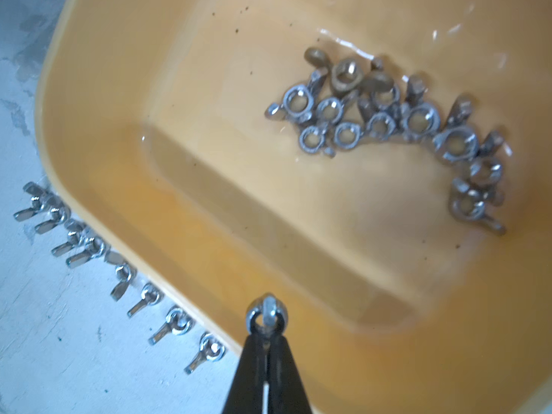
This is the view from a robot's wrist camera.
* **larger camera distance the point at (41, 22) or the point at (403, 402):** the point at (41, 22)
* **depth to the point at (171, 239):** 5.6 inches
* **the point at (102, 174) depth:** 5.7 inches
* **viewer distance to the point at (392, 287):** 6.2 inches
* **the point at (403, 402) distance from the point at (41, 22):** 13.7 inches
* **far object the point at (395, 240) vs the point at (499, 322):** the point at (395, 240)
